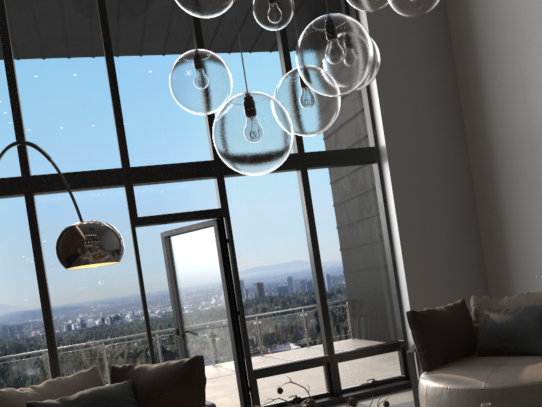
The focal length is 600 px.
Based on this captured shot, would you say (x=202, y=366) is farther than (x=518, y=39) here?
No

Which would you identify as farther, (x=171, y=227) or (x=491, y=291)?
(x=171, y=227)

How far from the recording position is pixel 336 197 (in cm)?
628

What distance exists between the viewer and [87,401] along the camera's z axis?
3.61 m

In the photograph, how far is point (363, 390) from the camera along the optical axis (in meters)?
5.84

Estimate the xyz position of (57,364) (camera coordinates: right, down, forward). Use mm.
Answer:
(-1876, 1405, 5212)

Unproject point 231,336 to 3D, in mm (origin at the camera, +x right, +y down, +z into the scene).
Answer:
(-389, 1288, 5747)

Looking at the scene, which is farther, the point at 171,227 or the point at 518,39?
the point at 171,227

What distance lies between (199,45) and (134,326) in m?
2.75

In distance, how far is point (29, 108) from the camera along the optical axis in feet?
18.5

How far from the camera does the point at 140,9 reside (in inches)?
238

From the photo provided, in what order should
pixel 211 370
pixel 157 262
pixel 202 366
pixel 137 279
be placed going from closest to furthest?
pixel 202 366 < pixel 137 279 < pixel 211 370 < pixel 157 262

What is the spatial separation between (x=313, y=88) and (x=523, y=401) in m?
2.92

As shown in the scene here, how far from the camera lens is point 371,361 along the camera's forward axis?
19.9 ft

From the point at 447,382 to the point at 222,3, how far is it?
3155 millimetres

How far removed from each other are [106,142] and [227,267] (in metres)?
1.61

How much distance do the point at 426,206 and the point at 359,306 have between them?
125 cm

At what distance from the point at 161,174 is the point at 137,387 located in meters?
2.39

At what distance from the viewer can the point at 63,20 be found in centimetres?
584

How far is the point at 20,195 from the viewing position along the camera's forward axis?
5.43 m

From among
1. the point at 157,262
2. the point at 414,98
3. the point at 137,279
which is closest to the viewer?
the point at 137,279

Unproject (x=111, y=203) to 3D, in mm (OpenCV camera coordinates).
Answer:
(-1475, 11, 5674)

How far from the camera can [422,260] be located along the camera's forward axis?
613 cm
